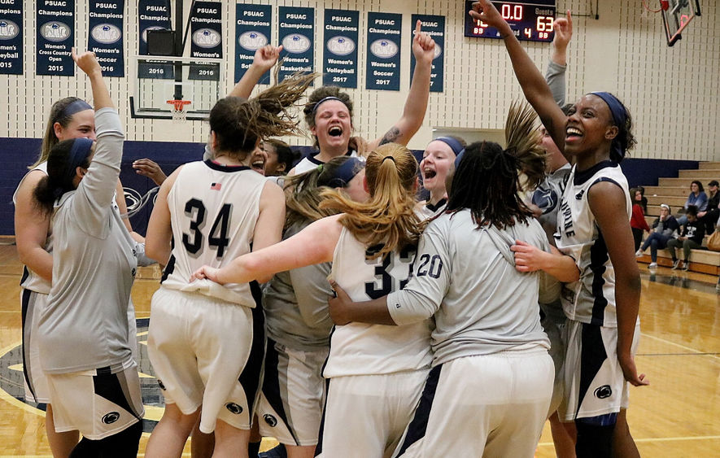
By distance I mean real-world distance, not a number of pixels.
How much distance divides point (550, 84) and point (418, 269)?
5.45 feet

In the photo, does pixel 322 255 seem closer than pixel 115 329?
Yes

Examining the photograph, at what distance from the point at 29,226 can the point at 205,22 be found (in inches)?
471

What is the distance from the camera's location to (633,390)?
556 centimetres

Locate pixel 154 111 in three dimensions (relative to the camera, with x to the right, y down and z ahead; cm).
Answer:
(-314, -180, 1086)

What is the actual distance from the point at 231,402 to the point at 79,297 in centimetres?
75

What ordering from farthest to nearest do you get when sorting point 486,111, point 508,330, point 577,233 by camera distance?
point 486,111 > point 577,233 > point 508,330

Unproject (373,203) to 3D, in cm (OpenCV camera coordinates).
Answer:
(5, -9, 240)

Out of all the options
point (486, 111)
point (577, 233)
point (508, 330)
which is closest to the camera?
point (508, 330)

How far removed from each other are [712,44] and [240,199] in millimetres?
16593

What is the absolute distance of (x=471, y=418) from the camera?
2.24 metres

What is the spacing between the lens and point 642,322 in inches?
323

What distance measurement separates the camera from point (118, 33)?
1395 cm

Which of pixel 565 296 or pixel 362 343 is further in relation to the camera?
pixel 565 296

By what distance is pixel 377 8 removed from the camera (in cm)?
1491

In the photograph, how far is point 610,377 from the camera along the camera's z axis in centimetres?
275

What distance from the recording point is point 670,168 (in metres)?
16.4

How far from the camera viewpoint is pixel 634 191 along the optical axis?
13992 mm

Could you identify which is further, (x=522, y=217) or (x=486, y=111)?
(x=486, y=111)

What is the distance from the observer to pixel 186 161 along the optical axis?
47.0 ft

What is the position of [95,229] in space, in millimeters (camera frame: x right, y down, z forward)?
(-1064, 3, 2852)

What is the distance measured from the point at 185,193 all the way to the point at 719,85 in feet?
54.7

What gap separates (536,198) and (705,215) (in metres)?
11.4
